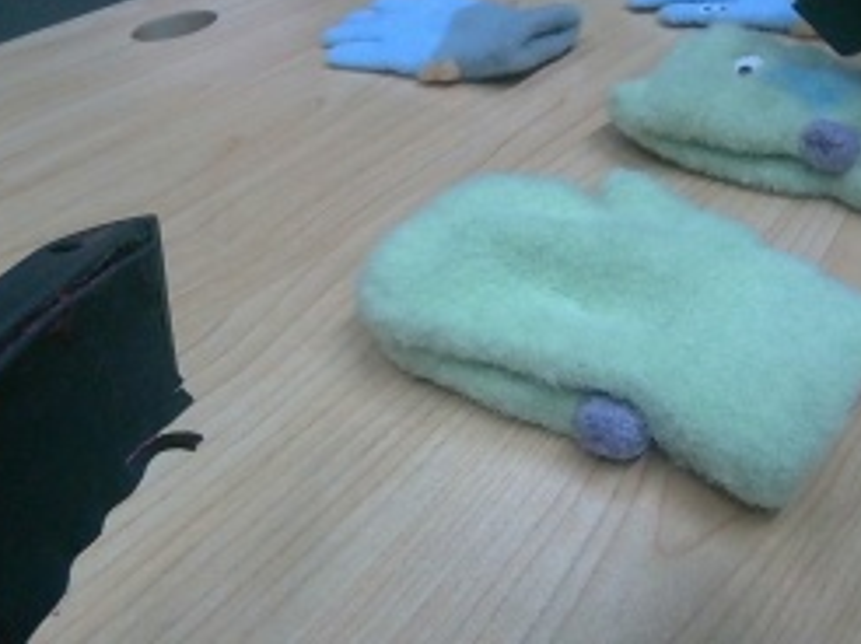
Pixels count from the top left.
The fuzzy pale-green wool glove at (603, 309) is approximately 11 centimeters in width.
Measured from the camera, the blue glove at (435, 36) is 35 centimeters away.
Between the fuzzy green glove at (792, 124) and the fuzzy pale-green wool glove at (603, 309), the more distant from the lens is the fuzzy green glove.
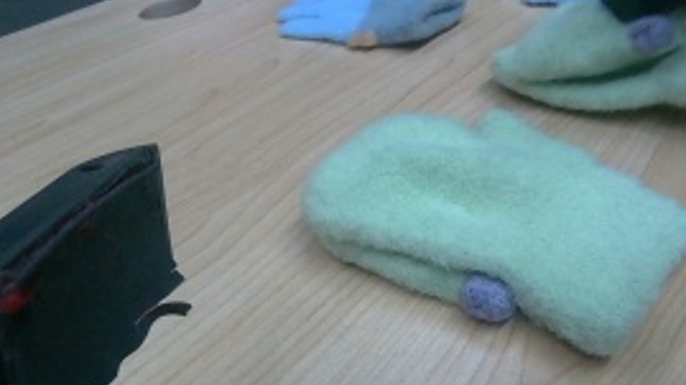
Measured from the camera, the blue glove at (360, 14) is 35 centimeters away.
